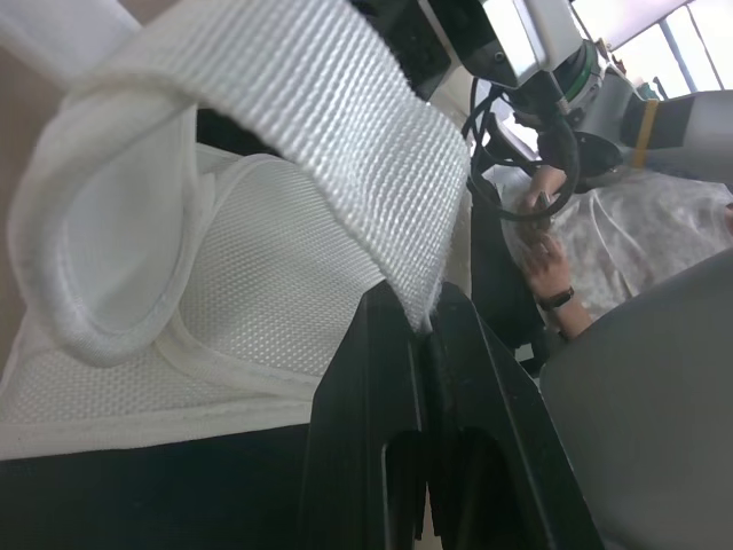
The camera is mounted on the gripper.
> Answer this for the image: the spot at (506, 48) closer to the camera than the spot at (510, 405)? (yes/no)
no
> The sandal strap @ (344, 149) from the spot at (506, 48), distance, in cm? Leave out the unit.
12.0
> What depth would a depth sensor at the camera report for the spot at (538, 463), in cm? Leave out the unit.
5.5
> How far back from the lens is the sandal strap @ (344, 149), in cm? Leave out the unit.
6.3
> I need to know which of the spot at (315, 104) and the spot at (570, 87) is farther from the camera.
spot at (570, 87)
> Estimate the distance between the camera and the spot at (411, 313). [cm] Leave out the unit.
7.2
